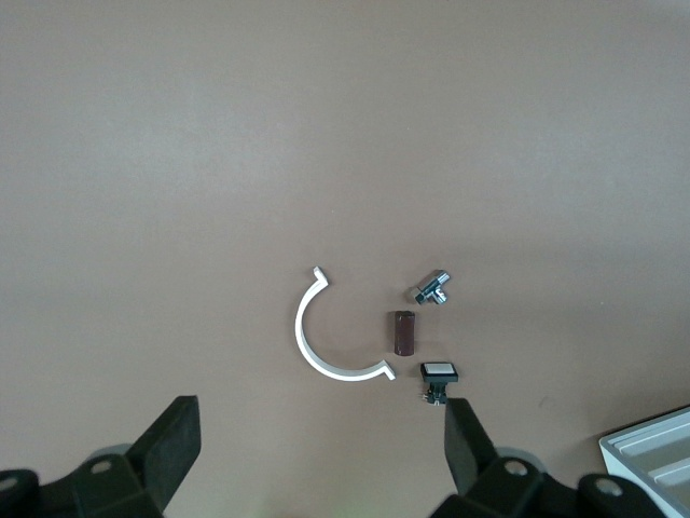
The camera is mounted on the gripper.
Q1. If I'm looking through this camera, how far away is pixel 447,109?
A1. About 576 mm from the camera.

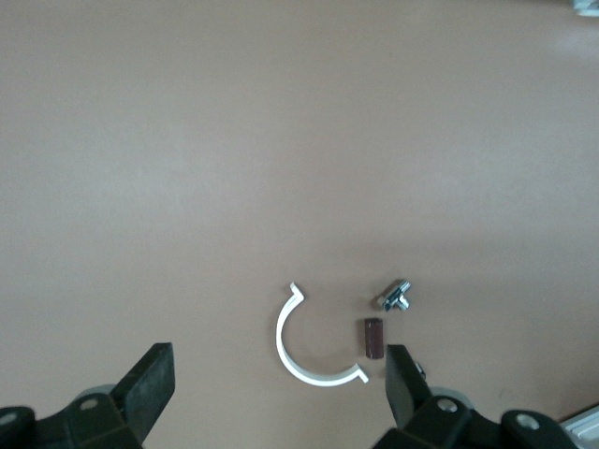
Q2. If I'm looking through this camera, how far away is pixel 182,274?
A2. About 584 mm from the camera.

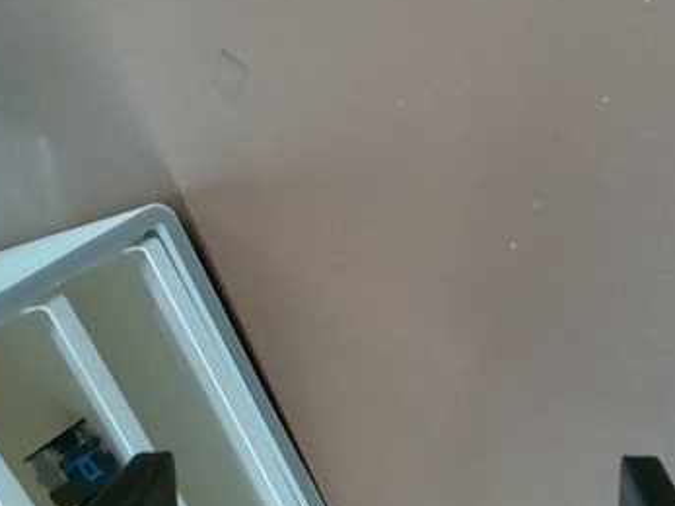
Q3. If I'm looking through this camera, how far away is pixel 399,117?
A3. About 356 mm from the camera.

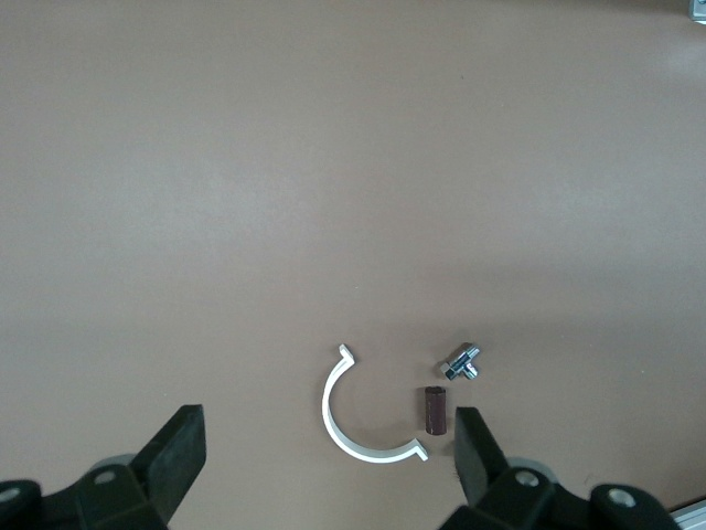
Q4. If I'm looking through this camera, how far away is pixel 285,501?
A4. About 628 mm from the camera.

